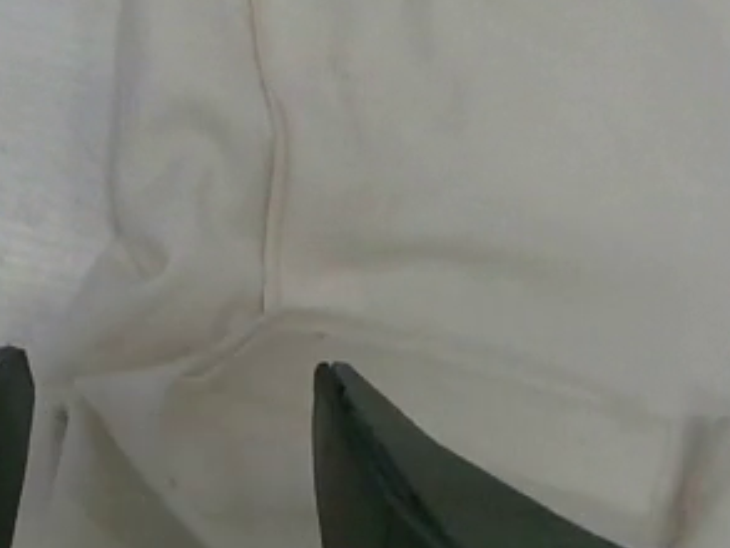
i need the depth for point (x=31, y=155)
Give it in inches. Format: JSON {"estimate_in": 8.5}
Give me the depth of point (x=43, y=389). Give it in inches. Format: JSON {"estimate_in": 8.3}
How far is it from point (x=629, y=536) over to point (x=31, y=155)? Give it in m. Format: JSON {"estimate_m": 0.173}
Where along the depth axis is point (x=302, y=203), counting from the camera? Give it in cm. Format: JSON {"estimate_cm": 23.6}
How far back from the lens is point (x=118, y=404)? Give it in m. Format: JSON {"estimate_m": 0.217}
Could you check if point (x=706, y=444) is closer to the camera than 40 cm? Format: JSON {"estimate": true}
